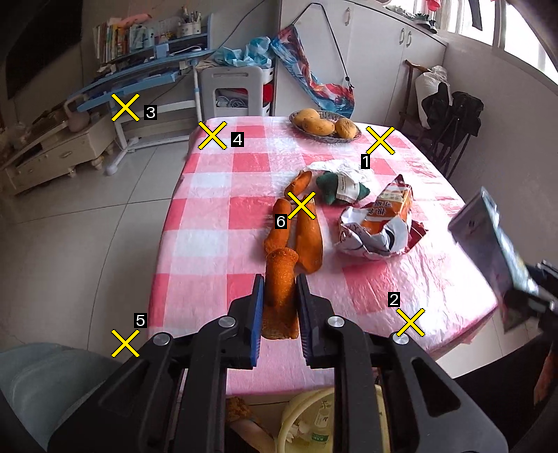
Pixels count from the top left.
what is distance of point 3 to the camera Around 40.2 inches
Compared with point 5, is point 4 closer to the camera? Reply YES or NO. YES
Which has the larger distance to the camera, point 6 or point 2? Point 6
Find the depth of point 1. Around 16.4 inches
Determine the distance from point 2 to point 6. Around 6.6 inches
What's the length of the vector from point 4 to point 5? Around 24.7 inches
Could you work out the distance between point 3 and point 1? Around 60.1 inches
